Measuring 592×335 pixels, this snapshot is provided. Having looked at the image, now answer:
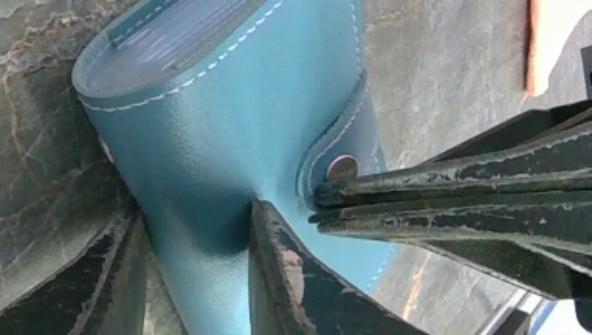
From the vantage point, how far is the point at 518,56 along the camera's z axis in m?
0.357

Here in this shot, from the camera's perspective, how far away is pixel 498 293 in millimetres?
431

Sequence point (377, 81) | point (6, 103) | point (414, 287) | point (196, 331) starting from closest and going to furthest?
point (6, 103) < point (196, 331) < point (377, 81) < point (414, 287)

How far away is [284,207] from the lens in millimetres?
152

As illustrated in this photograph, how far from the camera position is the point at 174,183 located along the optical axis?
127 millimetres

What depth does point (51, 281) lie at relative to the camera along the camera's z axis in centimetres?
9.6

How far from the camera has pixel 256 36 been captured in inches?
4.97

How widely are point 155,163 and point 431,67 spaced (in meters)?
0.173

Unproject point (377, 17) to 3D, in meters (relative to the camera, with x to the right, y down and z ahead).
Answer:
(0.026, -0.050, 0.226)

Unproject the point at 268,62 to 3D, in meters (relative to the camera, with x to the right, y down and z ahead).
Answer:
(-0.006, -0.021, 0.132)

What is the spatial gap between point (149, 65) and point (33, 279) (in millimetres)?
52

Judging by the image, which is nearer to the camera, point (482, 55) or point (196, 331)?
point (196, 331)

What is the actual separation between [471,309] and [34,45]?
32.6 centimetres

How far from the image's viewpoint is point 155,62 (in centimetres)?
12.1

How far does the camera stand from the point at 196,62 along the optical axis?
117 mm

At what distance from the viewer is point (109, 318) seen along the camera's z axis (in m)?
0.085

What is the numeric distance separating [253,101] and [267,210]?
2.3cm

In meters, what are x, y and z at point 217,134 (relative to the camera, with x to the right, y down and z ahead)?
(-0.015, -0.006, 0.127)

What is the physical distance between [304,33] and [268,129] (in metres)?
0.021

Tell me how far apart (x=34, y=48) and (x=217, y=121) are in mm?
37

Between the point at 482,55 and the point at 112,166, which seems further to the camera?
the point at 482,55

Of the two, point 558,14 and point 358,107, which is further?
point 558,14

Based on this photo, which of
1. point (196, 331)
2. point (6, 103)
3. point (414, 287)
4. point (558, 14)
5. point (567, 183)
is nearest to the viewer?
point (6, 103)
